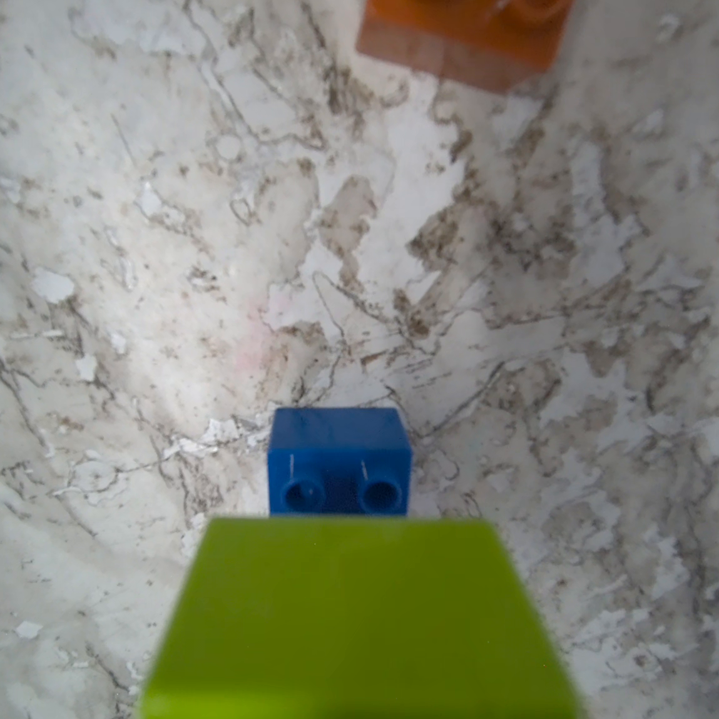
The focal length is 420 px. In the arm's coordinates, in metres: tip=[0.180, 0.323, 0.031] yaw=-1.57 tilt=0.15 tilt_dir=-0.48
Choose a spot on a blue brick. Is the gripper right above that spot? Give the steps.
Blue brick: at (339, 461)
Going straight down, the gripper lands at: (324, 529)
Gap right in the image ≈ 0.002 m
Gap up in the image ≈ 0.032 m
Image right, in the arm's axes = (cos(yaw), sin(yaw)) = (cos(-1.57), sin(-1.57)) = (0.001, -1.000)
Image up, in the arm's axes = (-sin(yaw), cos(yaw)) = (1.000, 0.001)
Move = gap right × image right + gap up × image up = 0.002 × (0.001, -1.000) + 0.032 × (1.000, 0.001) = (0.032, -0.002) m
Goal = tip + move = (0.180, 0.323) + (0.032, -0.002) = (0.212, 0.321) m
Distance to move = √(0.032² + (-0.002)²) = 0.032 m
Lined up (within 0.02 m)? 0.032 ≥ 0.02, so no
